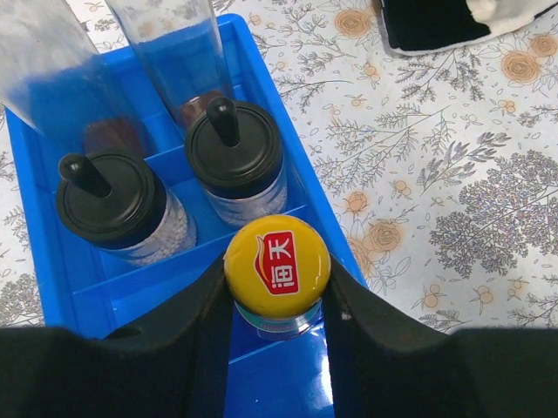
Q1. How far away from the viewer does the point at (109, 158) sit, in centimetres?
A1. 23.8 centimetres

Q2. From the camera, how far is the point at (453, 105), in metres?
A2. 0.373 metres

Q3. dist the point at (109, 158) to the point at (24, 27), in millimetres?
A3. 81 millimetres

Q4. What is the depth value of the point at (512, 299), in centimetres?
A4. 31.2 centimetres

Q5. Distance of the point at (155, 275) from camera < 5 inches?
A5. no

